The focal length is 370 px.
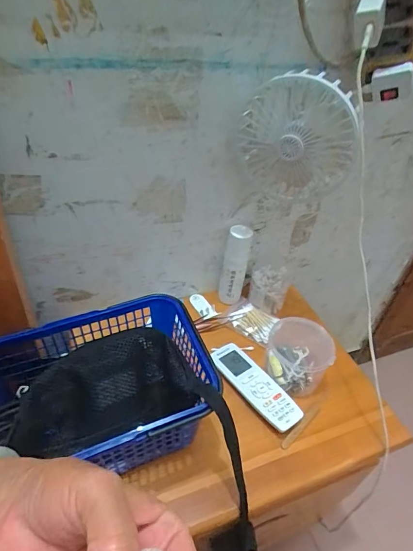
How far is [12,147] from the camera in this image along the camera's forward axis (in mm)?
434

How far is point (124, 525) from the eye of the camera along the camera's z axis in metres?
0.158

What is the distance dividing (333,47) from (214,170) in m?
0.214

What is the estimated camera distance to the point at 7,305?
0.438 metres

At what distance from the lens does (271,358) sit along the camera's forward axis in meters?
0.571

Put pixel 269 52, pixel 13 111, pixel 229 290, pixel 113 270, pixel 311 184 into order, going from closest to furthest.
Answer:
pixel 13 111, pixel 269 52, pixel 311 184, pixel 113 270, pixel 229 290

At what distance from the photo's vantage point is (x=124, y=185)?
51.0 cm

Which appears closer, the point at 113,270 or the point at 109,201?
the point at 109,201

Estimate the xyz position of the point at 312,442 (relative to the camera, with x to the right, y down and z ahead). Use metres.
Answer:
(0.145, 0.229, 0.504)

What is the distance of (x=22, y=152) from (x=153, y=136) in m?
0.159

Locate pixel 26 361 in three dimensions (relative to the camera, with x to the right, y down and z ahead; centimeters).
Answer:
(-22.7, 10.8, 46.4)

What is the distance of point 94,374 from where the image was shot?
40.0 centimetres

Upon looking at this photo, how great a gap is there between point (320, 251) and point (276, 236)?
0.412ft

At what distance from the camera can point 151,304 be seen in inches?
19.60

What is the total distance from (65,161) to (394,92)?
42.7 cm

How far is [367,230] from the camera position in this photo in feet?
2.467

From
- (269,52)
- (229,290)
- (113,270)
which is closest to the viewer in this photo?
(269,52)

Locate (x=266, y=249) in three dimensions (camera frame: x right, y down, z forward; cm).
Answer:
(11.2, -4.8, 69.0)

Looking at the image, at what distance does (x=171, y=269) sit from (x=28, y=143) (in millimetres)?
293

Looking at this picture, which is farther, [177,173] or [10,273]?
[177,173]

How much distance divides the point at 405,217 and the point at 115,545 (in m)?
0.806

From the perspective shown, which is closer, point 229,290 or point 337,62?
point 337,62

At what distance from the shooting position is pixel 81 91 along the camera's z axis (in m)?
0.405
